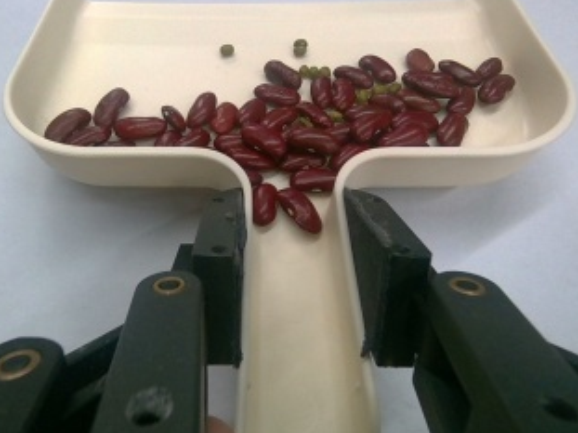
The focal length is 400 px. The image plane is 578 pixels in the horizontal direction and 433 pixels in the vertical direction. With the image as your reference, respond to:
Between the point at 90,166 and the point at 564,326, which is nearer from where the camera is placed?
the point at 90,166

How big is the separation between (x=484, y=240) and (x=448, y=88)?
5.0 centimetres

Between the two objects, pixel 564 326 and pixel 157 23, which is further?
pixel 157 23

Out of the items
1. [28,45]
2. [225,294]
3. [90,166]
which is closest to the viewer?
[225,294]

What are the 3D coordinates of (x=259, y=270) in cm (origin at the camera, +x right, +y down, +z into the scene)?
(-0.8, 1.3, 9.9)

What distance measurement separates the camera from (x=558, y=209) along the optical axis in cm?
14.3

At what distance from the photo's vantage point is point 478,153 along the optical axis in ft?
0.333

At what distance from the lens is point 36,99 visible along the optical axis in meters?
0.120

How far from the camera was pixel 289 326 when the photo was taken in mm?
94

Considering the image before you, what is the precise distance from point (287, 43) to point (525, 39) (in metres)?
0.080

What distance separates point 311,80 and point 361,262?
84mm

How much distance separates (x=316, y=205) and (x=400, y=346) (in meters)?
0.045

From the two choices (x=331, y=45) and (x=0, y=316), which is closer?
(x=0, y=316)

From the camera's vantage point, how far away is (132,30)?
0.163m

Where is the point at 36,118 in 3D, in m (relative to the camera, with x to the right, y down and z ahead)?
(-0.078, -0.031, 0.118)

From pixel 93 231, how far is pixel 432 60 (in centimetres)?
13.1

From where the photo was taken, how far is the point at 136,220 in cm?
12.7

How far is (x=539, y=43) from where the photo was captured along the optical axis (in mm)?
129

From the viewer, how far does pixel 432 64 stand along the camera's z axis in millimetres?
149

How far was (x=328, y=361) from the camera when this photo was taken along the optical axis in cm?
9.0

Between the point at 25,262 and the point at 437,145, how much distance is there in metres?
0.131

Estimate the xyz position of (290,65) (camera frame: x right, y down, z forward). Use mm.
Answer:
(0, -56, 151)

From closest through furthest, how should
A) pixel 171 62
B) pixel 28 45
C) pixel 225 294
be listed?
pixel 225 294 → pixel 28 45 → pixel 171 62
